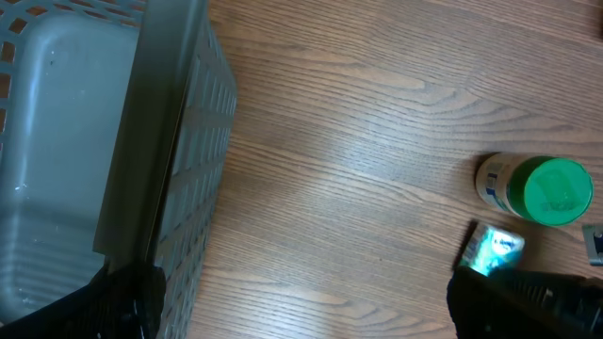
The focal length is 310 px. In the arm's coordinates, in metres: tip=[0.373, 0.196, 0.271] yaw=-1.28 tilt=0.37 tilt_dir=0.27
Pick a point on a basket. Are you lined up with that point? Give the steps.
Basket: at (57, 141)
Spot straight below the gripper: (300, 178)
Error right in the image: about -0.287 m
Error up in the image: about 0.042 m
Image right, in the arm's axes = (cos(yaw), sin(yaw)) = (cos(-1.28), sin(-1.28)) = (0.287, -0.958)
Image up, in the arm's axes = (-sin(yaw), cos(yaw)) = (0.958, 0.287)
Move = error right * image right + error up * image up = -0.287 * (0.287, -0.958) + 0.042 * (0.958, 0.287) = (-0.042, 0.287) m
Target = tip + move = (0.373, 0.196) + (-0.042, 0.287) = (0.331, 0.483) m
Length of the move = sqrt((-0.042)^2 + 0.287^2) = 0.290 m
Lined up (within 0.02 m)? 0.290 >= 0.02, so no
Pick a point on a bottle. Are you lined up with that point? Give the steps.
Bottle: at (545, 188)
Spot straight below the gripper: (300, 178)
Error right in the image: about 0.231 m
Error up in the image: about 0.001 m
Image right, in the arm's axes = (cos(yaw), sin(yaw)) = (cos(-1.28), sin(-1.28)) = (0.287, -0.958)
Image up, in the arm's axes = (-sin(yaw), cos(yaw)) = (0.958, 0.287)
Move = error right * image right + error up * image up = 0.231 * (0.287, -0.958) + 0.001 * (0.958, 0.287) = (0.067, -0.221) m
Target = tip + move = (0.373, 0.196) + (0.067, -0.221) = (0.440, -0.025) m
Length of the move = sqrt(0.067^2 + (-0.221)^2) = 0.231 m
Lined up (within 0.02 m)? 0.231 >= 0.02, so no
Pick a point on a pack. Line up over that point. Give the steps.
Pack: at (491, 250)
Spot straight below the gripper: (300, 178)
Error right in the image: about 0.230 m
Error up in the image: about -0.083 m
Image right, in the arm's axes = (cos(yaw), sin(yaw)) = (cos(-1.28), sin(-1.28)) = (0.287, -0.958)
Image up, in the arm's axes = (-sin(yaw), cos(yaw)) = (0.958, 0.287)
Move = error right * image right + error up * image up = 0.230 * (0.287, -0.958) + (-0.083) * (0.958, 0.287) = (-0.014, -0.244) m
Target = tip + move = (0.373, 0.196) + (-0.014, -0.244) = (0.359, -0.048) m
Length of the move = sqrt((-0.014)^2 + (-0.244)^2) = 0.244 m
Lined up before moving (within 0.02 m)? 0.244 >= 0.02, so no
